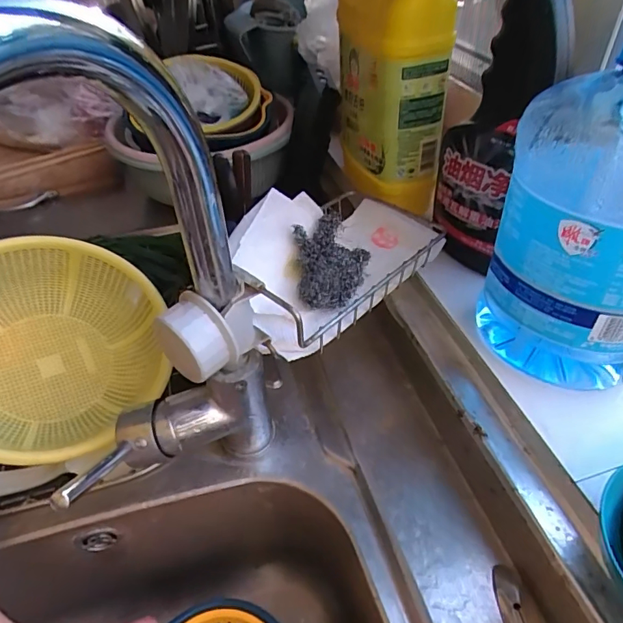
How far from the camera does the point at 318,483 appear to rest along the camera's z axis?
1.177ft

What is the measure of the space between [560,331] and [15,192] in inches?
29.62

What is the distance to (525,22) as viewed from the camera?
29.2cm

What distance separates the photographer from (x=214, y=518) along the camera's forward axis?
0.392 meters

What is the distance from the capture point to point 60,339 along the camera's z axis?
494 millimetres

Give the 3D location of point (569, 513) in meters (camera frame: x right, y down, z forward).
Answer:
(0.152, 0.119, 0.276)

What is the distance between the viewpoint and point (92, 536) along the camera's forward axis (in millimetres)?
363

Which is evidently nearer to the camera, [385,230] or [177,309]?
[177,309]

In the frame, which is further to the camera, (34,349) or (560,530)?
(34,349)

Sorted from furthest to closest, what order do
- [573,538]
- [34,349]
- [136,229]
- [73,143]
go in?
[73,143], [136,229], [34,349], [573,538]

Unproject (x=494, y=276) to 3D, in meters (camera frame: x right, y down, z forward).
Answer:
(0.122, -0.023, 0.312)

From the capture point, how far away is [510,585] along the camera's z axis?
11.45 inches

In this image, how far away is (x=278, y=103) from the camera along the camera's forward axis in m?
0.642

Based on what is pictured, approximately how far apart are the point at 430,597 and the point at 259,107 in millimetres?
564

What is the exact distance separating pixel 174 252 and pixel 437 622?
1.545 feet

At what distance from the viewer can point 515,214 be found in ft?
0.894

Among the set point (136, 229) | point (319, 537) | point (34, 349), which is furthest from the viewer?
point (136, 229)

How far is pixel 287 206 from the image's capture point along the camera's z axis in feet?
1.259

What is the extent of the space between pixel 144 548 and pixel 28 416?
0.572ft

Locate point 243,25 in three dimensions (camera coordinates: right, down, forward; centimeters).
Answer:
(-10.9, -46.0, 75.1)

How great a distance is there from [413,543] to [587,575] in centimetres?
10.1

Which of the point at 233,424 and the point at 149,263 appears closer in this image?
the point at 233,424

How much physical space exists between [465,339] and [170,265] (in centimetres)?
37.2
